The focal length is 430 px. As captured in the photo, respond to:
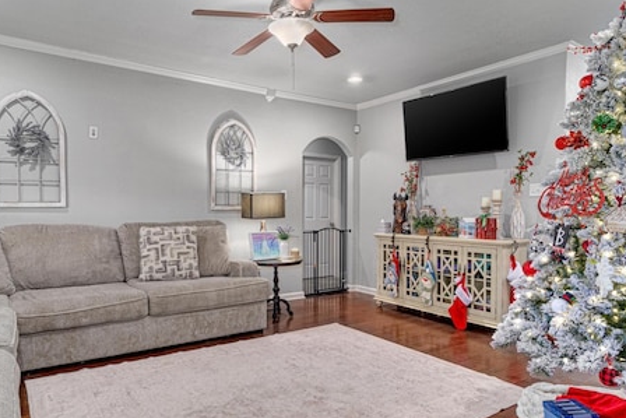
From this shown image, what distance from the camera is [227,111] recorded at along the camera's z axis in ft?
15.8

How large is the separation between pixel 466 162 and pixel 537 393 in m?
2.74

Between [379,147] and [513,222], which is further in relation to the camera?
[379,147]

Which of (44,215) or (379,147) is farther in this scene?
(379,147)

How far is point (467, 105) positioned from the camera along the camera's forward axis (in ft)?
15.1

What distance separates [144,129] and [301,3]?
94.0 inches

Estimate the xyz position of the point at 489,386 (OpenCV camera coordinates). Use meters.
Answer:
(1.10, 1.12, 2.78)

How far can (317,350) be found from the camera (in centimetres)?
338

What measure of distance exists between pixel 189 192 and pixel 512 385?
3.36 metres

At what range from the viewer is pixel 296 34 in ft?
8.99

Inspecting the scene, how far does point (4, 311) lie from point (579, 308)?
124 inches

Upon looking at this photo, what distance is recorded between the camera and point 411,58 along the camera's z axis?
4291 mm

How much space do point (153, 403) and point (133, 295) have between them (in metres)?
1.02

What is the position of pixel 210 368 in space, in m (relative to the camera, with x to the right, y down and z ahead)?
(-0.73, 1.12, 2.91)

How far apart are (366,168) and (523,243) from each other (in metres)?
2.36

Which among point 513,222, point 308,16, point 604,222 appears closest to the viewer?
point 604,222

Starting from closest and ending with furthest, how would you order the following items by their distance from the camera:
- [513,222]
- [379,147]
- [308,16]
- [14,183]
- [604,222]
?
[604,222]
[308,16]
[14,183]
[513,222]
[379,147]

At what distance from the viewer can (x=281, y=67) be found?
4.42 metres

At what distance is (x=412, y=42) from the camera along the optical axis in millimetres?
3903

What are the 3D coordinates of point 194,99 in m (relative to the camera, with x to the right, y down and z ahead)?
(-1.28, -1.17, 4.59)

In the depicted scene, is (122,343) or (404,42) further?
(404,42)

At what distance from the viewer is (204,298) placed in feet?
11.4

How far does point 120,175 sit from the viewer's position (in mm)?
4084
